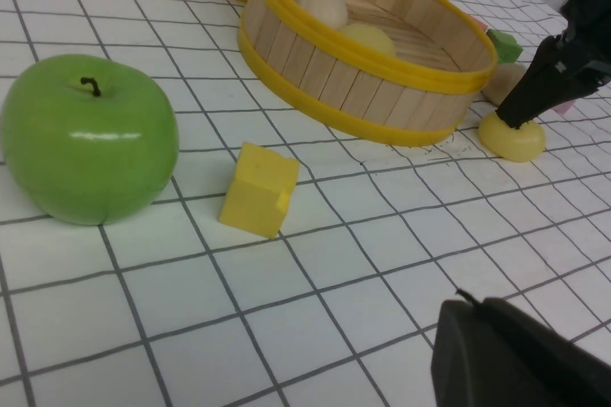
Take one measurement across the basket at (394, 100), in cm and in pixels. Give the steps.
Physical span ≈ 18.4 cm
Edges: (254, 73), (491, 73)
Span in pixels = 491 − 254 = 237 px
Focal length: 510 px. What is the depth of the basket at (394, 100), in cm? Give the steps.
Distance = focal length × physical span ÷ span in pixels = 510 × 18.4 ÷ 237 = 39.6 cm
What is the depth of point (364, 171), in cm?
36.2
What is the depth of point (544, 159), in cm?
46.9
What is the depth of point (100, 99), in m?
0.221
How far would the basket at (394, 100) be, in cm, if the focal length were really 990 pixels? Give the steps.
Distance = focal length × physical span ÷ span in pixels = 990 × 18.4 ÷ 237 = 76.9 cm
